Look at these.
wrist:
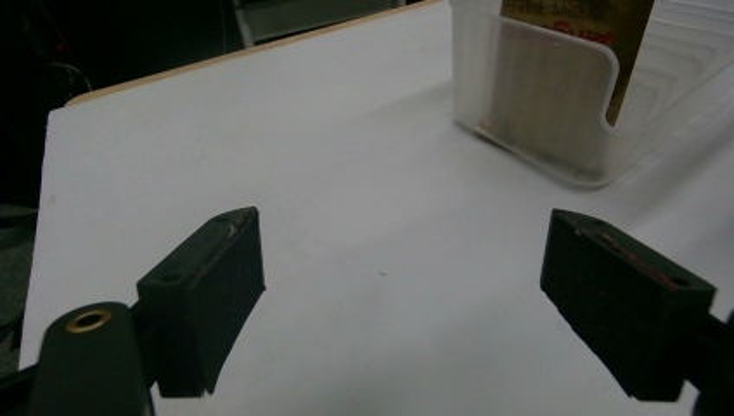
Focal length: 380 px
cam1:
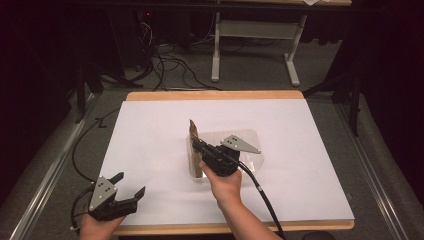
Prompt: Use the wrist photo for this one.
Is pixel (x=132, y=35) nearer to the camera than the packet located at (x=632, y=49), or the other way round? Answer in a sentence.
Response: The packet located at (x=632, y=49) sits closer.

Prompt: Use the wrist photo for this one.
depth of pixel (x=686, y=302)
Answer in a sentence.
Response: I'd estimate 6.3 cm.

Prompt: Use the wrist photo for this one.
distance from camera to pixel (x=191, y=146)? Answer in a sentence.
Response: I'd say 31.5 cm.

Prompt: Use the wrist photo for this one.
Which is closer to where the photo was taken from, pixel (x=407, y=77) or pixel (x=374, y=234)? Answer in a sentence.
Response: It looks like pixel (x=374, y=234) is nearer.

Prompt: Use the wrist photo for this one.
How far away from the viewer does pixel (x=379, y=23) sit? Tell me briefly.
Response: Looks like 48.2 cm.

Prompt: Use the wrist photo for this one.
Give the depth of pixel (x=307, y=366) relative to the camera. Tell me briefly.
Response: Close to 17.7 cm.

